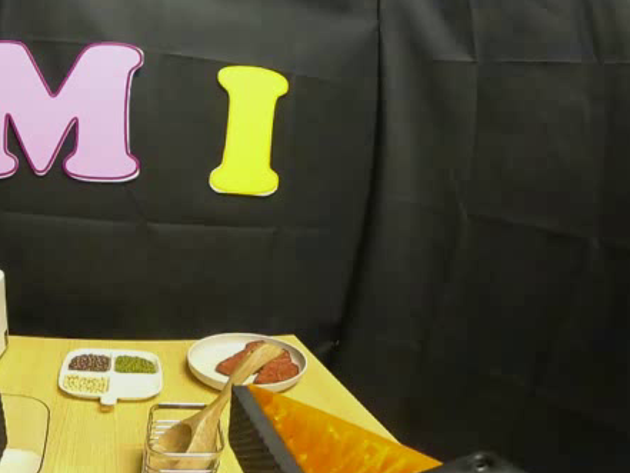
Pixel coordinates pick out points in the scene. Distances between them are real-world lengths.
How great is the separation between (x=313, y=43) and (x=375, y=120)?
0.283 m

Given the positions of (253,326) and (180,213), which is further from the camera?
(253,326)

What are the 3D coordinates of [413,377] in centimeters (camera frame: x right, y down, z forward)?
(29.3, 41.3, 115.7)

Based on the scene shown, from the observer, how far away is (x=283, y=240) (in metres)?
1.107

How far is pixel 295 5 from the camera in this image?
1050 mm

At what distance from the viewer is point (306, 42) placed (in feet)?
3.528

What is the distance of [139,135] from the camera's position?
2.862ft

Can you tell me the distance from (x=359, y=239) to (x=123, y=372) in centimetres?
75.1

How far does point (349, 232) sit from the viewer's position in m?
1.218

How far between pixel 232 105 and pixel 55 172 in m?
0.429

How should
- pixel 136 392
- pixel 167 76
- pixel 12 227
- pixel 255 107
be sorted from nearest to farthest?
pixel 136 392
pixel 12 227
pixel 167 76
pixel 255 107

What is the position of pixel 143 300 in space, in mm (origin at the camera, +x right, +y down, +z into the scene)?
(-365, 164, 942)

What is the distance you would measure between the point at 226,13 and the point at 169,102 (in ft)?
0.968

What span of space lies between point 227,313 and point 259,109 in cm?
54.3

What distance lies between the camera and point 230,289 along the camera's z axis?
105.2 centimetres

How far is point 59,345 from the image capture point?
0.722m

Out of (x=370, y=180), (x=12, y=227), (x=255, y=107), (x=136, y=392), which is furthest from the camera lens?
(x=370, y=180)

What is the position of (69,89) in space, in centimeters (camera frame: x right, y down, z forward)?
(-47.2, -33.7, 76.9)

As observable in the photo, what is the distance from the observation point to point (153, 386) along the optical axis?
0.639 meters

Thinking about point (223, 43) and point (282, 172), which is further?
point (282, 172)

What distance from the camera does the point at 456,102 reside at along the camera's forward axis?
1120 mm

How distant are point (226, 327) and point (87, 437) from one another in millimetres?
586

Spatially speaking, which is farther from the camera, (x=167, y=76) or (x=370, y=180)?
(x=370, y=180)
